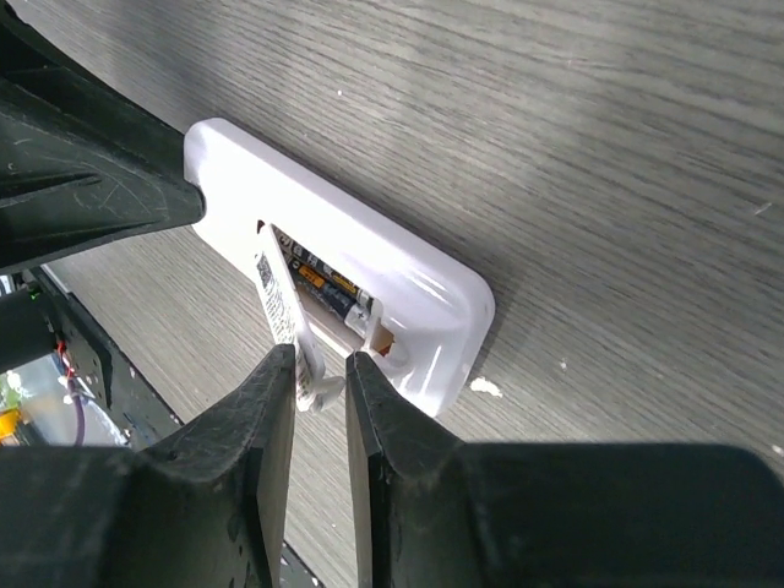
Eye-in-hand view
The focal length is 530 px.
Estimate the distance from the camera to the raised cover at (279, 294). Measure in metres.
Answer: 0.161
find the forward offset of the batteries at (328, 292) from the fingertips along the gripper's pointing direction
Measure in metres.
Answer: 0.023
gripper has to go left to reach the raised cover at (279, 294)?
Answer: Yes.
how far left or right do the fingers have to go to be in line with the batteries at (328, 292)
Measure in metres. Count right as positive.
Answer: 0.003
